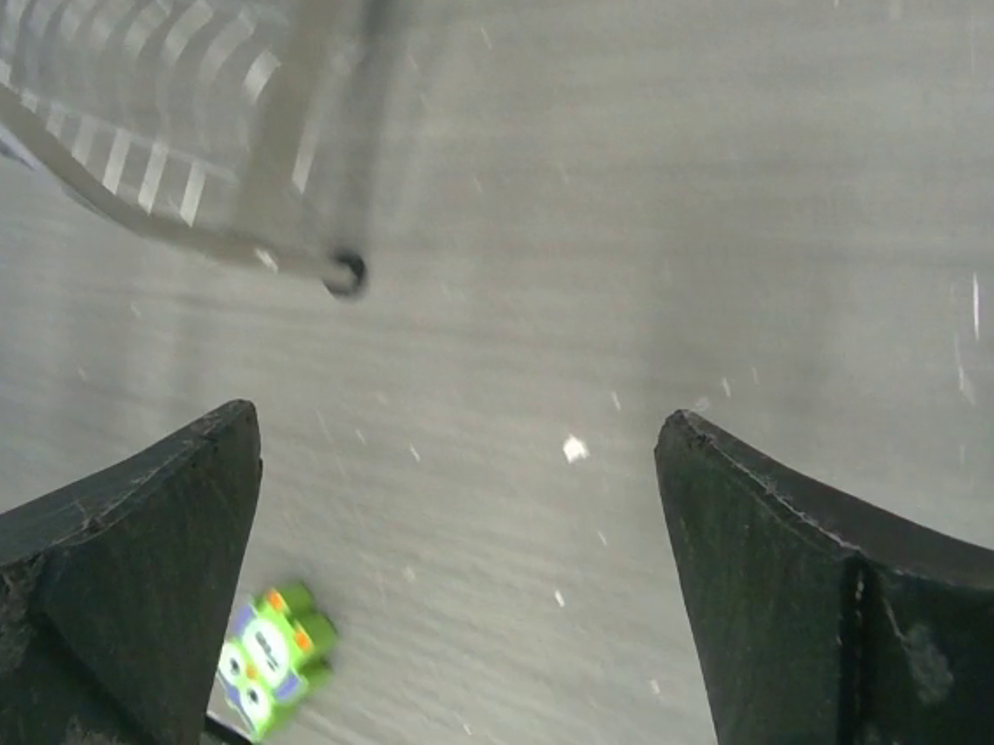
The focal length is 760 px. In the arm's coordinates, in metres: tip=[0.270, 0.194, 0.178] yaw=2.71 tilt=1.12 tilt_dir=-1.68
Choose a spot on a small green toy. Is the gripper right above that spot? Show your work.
Small green toy: pixel (273, 658)
Going straight down, the gripper lands at: (706, 436)
Gap right in the picture ~ -0.212 m
Gap up in the picture ~ -0.108 m
Picture right, in the arm's axes = (cos(yaw), sin(yaw)) = (cos(2.71), sin(2.71)) = (-0.908, 0.418)
Picture up, in the arm's axes = (-sin(yaw), cos(yaw)) = (-0.418, -0.908)
Move = gap right * picture right + gap up * picture up = -0.212 * (-0.908, 0.418) + (-0.108) * (-0.418, -0.908) = (0.238, 0.009) m
Target = tip + move = (0.270, 0.194) + (0.238, 0.009) = (0.508, 0.203) m
Distance to move = sqrt(0.238**2 + 0.009**2) = 0.238 m
Lined up (within 0.02 m)? 0.238 >= 0.02, so no
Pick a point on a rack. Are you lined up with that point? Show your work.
Rack: pixel (142, 116)
Going straight down, the gripper lands at: (706, 436)
Gap right in the picture ~ -0.342 m
Gap up in the picture ~ 0.206 m
Picture right, in the arm's axes = (cos(yaw), sin(yaw)) = (cos(2.71), sin(2.71)) = (-0.908, 0.418)
Picture up, in the arm's axes = (-sin(yaw), cos(yaw)) = (-0.418, -0.908)
Move = gap right * picture right + gap up * picture up = -0.342 * (-0.908, 0.418) + 0.206 * (-0.418, -0.908) = (0.224, -0.330) m
Target = tip + move = (0.270, 0.194) + (0.224, -0.330) = (0.494, -0.136) m
Distance to move = sqrt(0.224**2 + (-0.330)**2) = 0.399 m
Lined up (within 0.02 m)? 0.399 >= 0.02, so no
